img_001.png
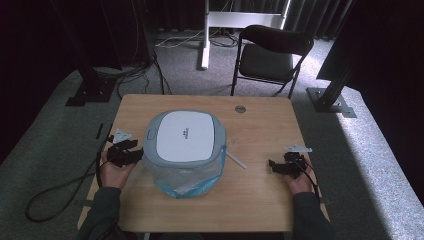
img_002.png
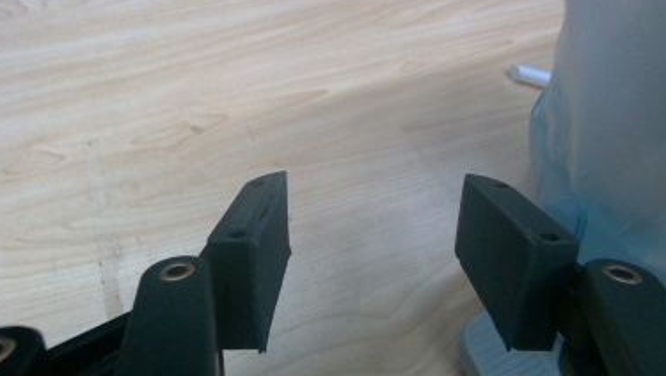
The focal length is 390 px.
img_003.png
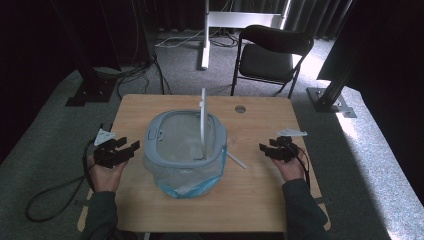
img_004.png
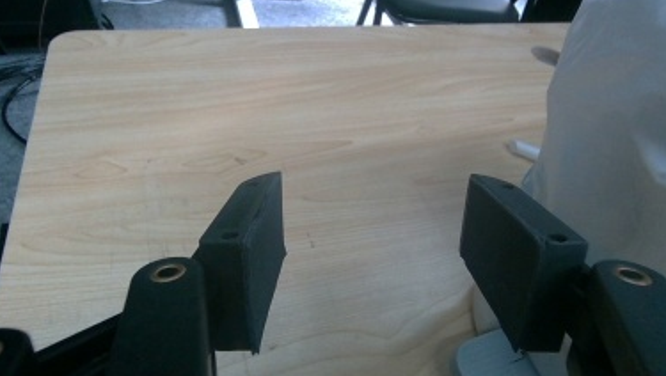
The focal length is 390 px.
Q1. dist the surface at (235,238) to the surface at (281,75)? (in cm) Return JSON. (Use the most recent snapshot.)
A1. {"estimate_cm": 32.4}

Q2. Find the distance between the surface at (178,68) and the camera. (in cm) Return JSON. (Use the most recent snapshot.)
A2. {"estimate_cm": 36.0}

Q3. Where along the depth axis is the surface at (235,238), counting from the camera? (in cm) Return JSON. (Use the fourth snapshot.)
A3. {"estimate_cm": 7.5}

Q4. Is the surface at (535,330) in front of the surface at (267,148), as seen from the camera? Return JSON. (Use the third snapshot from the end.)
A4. {"estimate": true}

